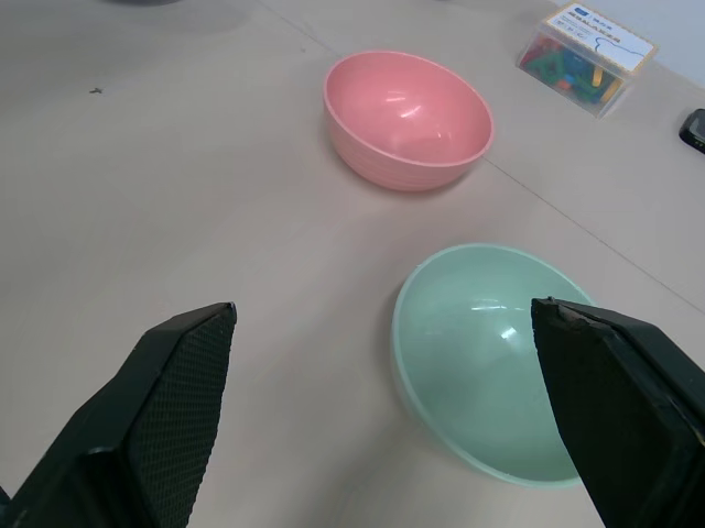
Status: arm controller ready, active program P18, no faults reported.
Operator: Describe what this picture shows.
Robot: Two open black gripper jaws are above a pale table with a pink bowl, a mint green bowl and a small clear box of colourful pieces.
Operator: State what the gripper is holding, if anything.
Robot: Nothing; its jaws are open
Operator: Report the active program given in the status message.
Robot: Program P18
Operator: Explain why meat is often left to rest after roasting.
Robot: Resting helps the meat keep more of its juices when it is sliced.
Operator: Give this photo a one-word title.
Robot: Bowls
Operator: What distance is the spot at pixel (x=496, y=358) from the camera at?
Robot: 27.2 cm
